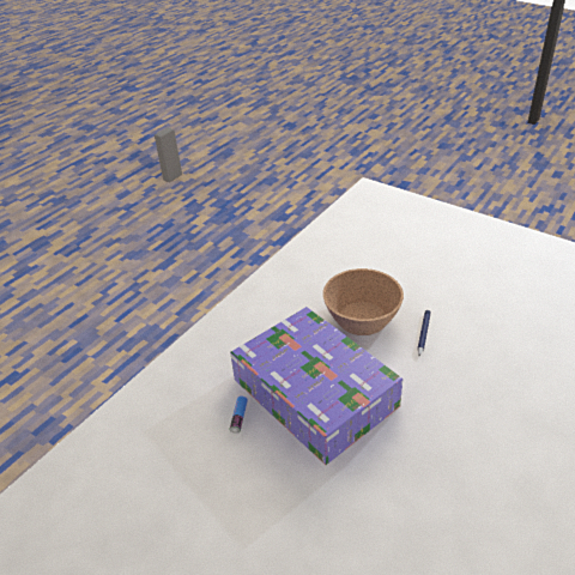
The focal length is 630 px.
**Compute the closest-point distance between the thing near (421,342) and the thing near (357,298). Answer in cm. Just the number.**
4

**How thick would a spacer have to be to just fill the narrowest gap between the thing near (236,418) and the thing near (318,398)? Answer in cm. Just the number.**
1

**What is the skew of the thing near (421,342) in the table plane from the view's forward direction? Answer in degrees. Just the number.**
19

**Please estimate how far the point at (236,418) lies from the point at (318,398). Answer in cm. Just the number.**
11

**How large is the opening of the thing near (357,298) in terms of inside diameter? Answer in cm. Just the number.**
11

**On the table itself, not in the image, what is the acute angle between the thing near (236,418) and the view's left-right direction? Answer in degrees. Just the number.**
82

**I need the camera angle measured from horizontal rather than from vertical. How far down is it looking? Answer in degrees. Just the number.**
40

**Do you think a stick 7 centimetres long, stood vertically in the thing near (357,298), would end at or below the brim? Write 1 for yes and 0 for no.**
0

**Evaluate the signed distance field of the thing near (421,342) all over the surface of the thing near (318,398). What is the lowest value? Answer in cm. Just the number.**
8

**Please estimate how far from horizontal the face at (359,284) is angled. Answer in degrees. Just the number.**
66

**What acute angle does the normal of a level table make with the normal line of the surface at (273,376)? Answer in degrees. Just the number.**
0

